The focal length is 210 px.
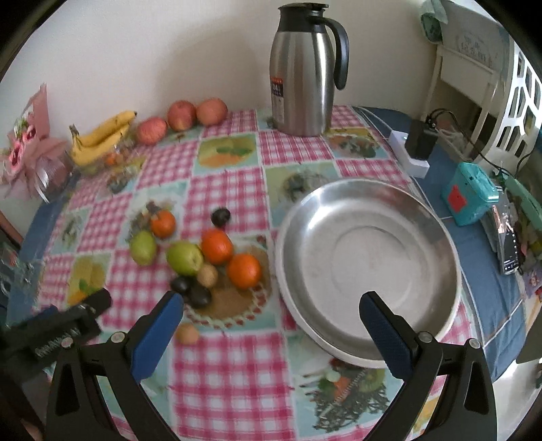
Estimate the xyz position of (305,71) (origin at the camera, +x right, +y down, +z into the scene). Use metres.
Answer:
(0.061, -0.276, 0.272)

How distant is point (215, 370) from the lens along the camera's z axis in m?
0.174

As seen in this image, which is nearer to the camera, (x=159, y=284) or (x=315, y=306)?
(x=315, y=306)

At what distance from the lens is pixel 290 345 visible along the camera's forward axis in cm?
18.7

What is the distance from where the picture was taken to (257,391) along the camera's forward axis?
0.160 meters

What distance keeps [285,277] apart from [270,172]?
0.617ft

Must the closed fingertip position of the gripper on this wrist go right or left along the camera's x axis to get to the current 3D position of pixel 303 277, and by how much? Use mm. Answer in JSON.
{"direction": "right", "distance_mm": 35}

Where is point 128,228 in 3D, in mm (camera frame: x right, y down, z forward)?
(-233, -8, 284)

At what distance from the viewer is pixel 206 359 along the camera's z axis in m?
0.181

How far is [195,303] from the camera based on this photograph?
20.0 centimetres

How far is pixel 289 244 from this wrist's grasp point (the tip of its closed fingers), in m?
0.100

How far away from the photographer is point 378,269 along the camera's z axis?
0.223 m

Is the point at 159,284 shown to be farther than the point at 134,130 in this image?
No

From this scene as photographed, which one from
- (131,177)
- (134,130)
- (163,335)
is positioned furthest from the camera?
(134,130)

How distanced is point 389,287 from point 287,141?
30.4 centimetres

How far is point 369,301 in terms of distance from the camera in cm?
9.2

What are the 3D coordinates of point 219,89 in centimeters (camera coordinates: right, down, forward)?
(-12.6, -35.7, 41.5)

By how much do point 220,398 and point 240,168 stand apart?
12.78 inches

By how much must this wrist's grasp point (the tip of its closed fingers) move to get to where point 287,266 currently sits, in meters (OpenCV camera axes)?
(0.017, -0.003, 0.079)

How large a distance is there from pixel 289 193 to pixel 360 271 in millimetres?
147

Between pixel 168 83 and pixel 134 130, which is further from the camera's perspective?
pixel 134 130

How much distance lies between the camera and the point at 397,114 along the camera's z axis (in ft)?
1.480

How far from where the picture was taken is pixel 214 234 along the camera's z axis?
224mm

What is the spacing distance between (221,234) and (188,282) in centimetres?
6.5

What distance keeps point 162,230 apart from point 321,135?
0.340m

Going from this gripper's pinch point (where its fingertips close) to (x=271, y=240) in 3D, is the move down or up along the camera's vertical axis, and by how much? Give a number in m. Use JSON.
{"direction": "up", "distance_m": 0.028}

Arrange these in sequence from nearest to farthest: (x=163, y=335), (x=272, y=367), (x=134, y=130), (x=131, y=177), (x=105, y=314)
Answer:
(x=163, y=335) → (x=272, y=367) → (x=105, y=314) → (x=131, y=177) → (x=134, y=130)
